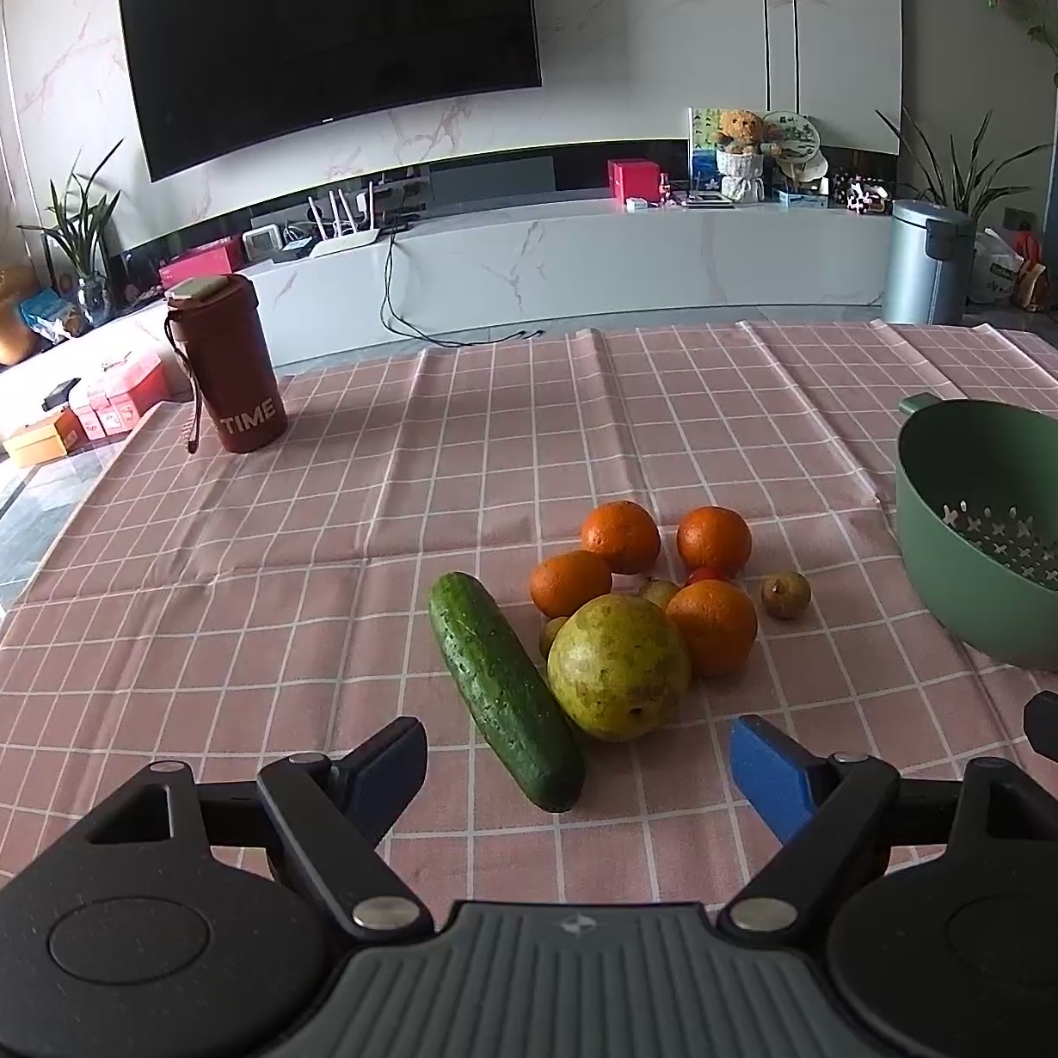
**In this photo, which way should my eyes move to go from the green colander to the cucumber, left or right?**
left

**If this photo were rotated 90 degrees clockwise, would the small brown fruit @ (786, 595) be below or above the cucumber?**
below

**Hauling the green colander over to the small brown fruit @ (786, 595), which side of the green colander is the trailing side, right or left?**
right

